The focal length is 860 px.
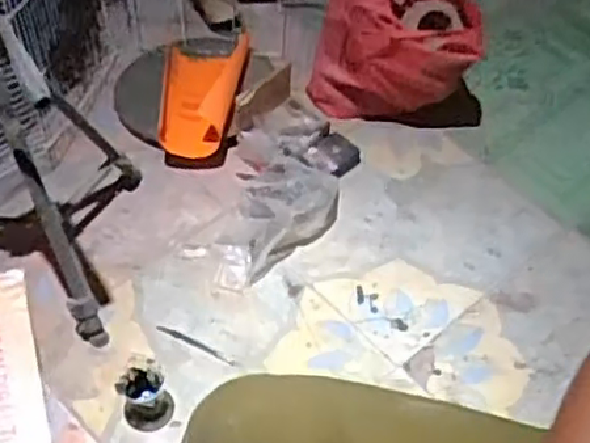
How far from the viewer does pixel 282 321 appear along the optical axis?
52.42 inches

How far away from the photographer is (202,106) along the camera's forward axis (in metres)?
1.46

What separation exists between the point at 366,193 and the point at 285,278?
0.20m

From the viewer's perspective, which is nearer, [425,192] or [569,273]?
[569,273]

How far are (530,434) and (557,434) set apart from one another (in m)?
0.17

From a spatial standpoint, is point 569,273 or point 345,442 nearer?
point 345,442

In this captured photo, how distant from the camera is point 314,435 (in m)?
0.54

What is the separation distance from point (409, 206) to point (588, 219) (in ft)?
0.95

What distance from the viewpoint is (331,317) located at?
1318mm

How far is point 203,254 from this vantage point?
4.459 ft

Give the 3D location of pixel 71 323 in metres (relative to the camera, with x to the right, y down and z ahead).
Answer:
(-0.330, 0.152, 1.289)

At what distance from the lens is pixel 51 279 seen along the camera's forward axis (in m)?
1.29

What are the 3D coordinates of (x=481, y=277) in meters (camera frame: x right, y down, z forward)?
(0.297, 0.089, 1.355)

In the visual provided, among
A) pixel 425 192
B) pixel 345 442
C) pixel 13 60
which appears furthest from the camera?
pixel 425 192

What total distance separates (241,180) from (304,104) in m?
0.21

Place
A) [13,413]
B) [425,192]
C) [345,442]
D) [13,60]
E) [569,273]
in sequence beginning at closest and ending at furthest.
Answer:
[345,442], [13,413], [13,60], [569,273], [425,192]

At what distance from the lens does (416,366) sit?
4.143ft

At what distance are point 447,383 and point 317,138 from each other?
1.537 feet

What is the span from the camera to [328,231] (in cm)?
138.0

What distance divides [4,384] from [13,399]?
0.057 ft

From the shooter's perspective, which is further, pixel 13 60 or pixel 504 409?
pixel 504 409

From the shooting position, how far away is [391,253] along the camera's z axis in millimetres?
1387

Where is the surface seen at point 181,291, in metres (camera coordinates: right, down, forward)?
(-0.172, 0.108, 1.321)
